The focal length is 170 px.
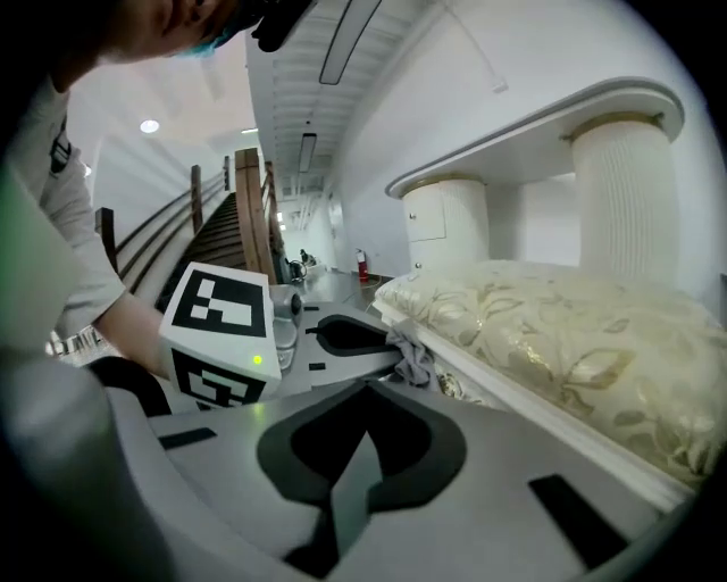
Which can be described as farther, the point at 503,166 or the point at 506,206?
the point at 506,206

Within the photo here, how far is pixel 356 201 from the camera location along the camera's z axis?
232.9cm

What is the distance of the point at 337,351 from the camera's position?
14.0cm

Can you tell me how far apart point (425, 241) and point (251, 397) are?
0.75 metres

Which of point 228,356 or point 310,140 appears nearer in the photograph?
point 228,356

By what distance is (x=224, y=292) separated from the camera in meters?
0.09

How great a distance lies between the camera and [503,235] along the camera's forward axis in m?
0.75

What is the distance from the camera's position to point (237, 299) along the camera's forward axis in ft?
0.31

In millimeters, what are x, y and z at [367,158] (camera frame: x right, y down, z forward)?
(10, -1646, 1756)

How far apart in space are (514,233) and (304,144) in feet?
9.69

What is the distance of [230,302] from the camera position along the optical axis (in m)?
0.09

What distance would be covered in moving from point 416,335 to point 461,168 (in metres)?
0.68

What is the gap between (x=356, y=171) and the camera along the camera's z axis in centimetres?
209.2

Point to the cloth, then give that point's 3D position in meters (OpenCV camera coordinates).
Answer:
(414, 358), at (0.041, 0.056, 0.140)

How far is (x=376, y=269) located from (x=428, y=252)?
5.194 feet

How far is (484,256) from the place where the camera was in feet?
2.14

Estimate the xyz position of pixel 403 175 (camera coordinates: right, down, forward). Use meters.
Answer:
(0.151, -0.483, 0.607)

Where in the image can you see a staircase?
(227,215)

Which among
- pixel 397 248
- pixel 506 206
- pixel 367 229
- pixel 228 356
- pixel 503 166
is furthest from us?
pixel 367 229

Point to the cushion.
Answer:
[568, 331]
